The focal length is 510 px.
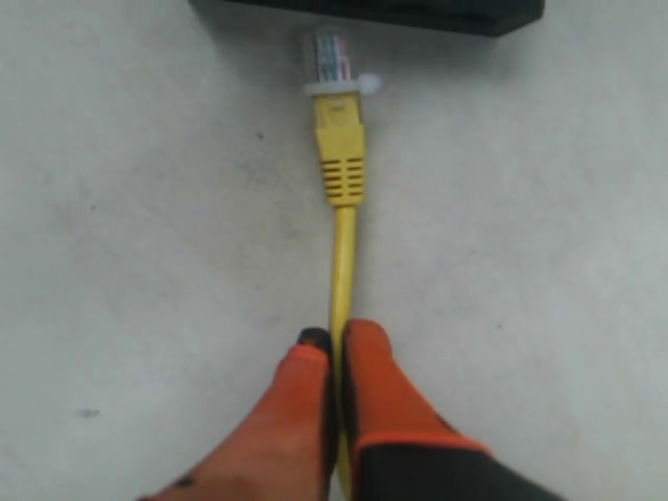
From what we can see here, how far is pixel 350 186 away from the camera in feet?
0.395

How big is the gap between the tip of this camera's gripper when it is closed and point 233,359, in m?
0.037

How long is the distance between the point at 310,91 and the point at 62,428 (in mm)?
111

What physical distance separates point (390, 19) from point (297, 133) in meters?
0.036

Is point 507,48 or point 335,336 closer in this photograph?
point 335,336

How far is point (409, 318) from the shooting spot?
5.80 inches

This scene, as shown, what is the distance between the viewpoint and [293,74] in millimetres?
133

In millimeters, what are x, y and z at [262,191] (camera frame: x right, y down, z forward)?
(-19, -10, 136)

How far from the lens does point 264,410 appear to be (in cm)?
8.2

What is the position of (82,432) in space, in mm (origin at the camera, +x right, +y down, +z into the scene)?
(-68, 55, 141)

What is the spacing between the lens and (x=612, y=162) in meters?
0.148

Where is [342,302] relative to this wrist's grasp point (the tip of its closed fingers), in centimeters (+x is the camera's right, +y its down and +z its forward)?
(0.1, -1.6, 0.0)

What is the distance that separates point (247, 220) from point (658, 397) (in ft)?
0.452

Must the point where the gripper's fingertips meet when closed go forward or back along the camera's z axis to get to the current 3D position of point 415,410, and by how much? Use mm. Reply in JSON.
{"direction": "back", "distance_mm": 40}

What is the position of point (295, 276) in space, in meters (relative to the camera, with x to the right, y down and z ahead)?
(-0.010, 0.013, 0.141)

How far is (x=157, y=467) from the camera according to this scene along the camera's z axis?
14.5cm

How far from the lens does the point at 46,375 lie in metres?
0.137

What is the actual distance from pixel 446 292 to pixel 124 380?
9.2cm

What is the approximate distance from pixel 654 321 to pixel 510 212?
0.059 metres

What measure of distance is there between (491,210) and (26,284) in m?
0.125

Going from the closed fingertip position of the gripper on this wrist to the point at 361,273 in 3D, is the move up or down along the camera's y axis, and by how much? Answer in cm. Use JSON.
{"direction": "up", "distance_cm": 2.1}

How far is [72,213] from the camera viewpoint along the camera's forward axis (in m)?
0.132

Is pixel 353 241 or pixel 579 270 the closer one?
pixel 353 241

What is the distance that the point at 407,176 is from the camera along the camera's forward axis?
0.141m

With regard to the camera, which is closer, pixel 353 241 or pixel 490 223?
pixel 353 241
